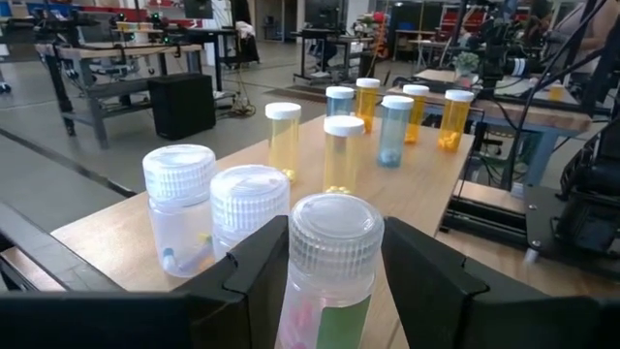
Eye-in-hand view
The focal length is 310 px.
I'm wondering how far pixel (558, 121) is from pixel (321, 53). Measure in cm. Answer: About 443 cm.
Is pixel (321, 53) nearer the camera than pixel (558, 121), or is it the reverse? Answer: Pixel (558, 121).
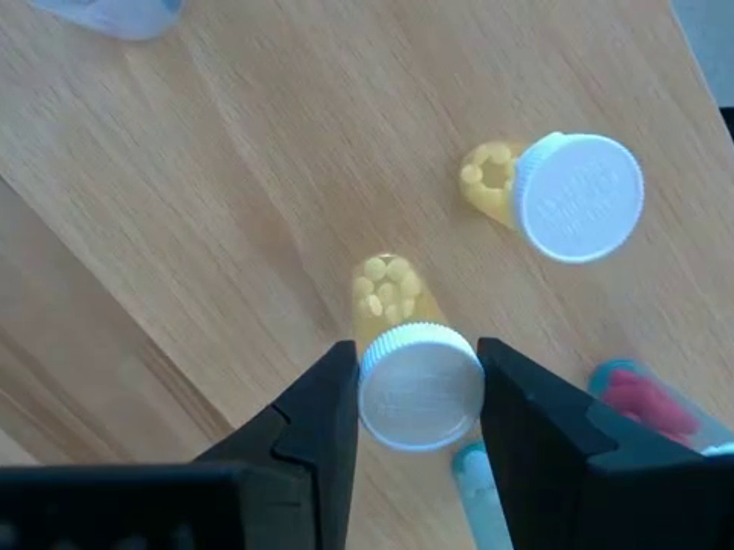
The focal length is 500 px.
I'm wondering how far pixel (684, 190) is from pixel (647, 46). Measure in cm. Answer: About 5 cm.
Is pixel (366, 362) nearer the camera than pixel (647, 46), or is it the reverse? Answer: Pixel (366, 362).
